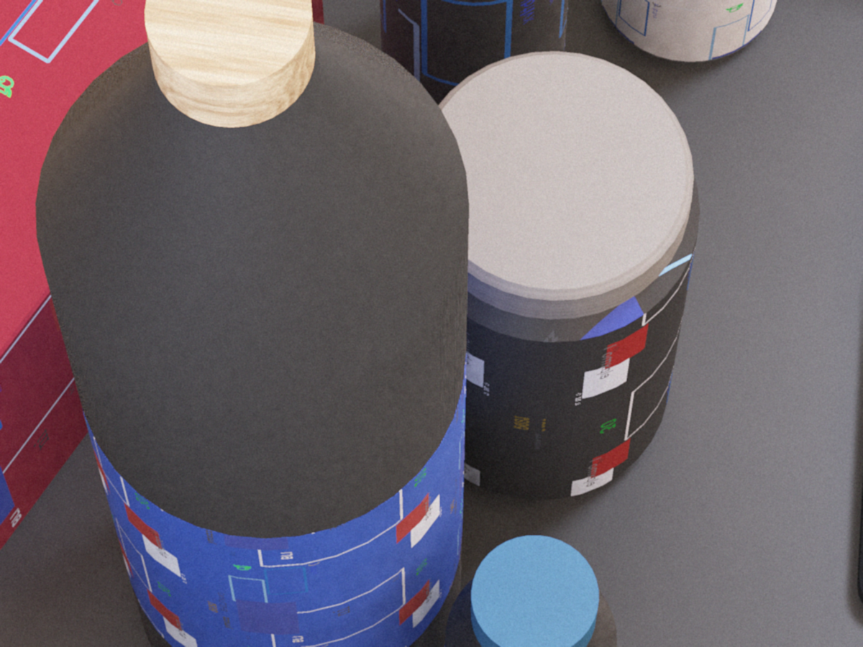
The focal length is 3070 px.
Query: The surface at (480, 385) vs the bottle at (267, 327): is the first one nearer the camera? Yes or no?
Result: No.
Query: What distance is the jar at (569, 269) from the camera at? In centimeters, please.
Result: About 72.4 cm.
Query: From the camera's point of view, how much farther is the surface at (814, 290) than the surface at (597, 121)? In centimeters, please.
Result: Around 12.9 cm deeper.
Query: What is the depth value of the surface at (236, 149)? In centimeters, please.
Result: I'd say 56.5 cm.
